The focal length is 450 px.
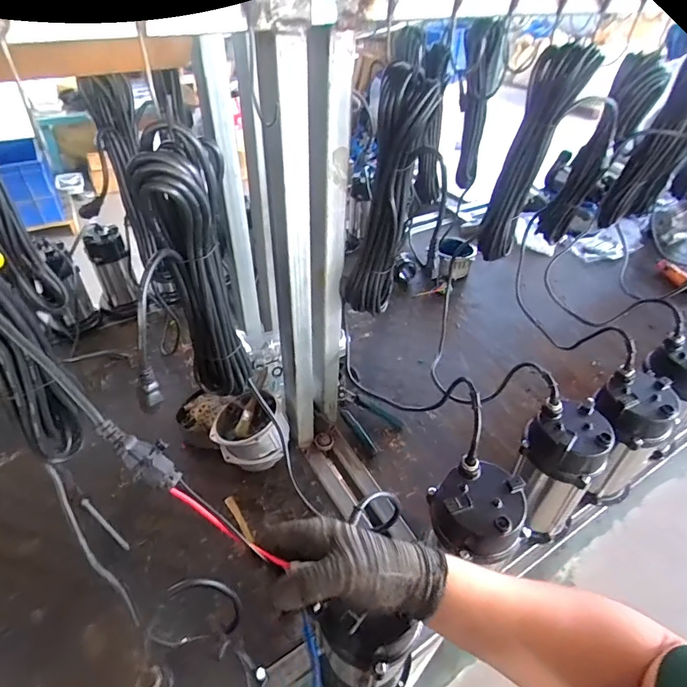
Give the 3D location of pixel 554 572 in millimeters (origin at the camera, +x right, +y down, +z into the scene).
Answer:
(736, 799, 1552)

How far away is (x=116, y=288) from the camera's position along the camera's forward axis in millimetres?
1177

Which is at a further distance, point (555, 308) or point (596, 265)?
point (596, 265)

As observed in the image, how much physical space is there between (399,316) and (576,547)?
1.127m

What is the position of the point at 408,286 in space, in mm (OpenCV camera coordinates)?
(205, -178, 1404)

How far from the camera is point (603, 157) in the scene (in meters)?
0.776

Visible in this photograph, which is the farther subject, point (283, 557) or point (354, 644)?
point (354, 644)

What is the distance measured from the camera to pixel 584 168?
849mm

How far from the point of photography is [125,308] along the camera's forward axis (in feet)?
3.932

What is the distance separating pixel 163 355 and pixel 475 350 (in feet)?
2.616

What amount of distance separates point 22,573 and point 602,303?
1.385 meters

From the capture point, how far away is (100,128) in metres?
0.675

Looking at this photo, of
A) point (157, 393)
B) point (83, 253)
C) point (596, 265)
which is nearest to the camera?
point (157, 393)

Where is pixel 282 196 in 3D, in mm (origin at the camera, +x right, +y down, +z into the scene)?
(-76, -184, 557)

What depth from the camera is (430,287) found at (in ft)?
4.617

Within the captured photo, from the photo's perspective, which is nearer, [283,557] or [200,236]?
[283,557]

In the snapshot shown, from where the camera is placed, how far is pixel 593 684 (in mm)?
379

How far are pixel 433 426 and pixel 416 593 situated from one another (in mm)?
625

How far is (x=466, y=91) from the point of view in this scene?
1.027m

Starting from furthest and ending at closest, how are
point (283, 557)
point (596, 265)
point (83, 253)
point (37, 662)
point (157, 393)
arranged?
1. point (596, 265)
2. point (83, 253)
3. point (37, 662)
4. point (157, 393)
5. point (283, 557)

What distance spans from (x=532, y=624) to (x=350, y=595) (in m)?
0.170

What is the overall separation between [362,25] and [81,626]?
0.908 m

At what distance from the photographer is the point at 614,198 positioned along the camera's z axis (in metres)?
1.093
